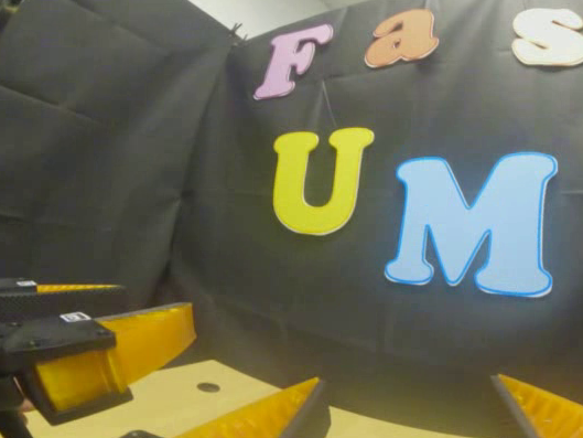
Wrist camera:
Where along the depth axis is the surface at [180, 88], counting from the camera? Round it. Around 126 centimeters.
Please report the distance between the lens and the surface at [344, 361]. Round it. I'd estimate 85 centimeters.
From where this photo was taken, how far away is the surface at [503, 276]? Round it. It's about 62 centimeters away.
